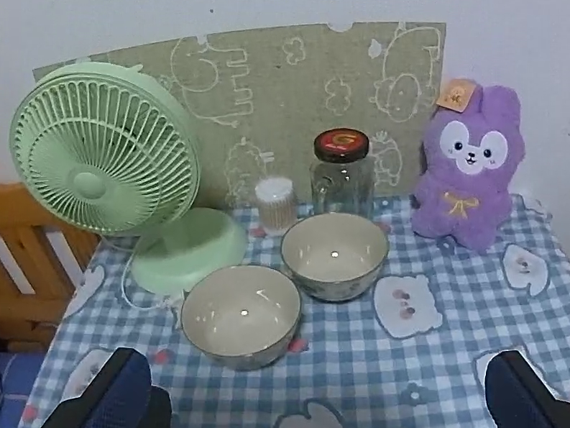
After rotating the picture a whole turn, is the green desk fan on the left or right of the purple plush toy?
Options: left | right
left
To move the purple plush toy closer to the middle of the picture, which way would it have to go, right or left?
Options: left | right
left
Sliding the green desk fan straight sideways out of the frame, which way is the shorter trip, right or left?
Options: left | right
left
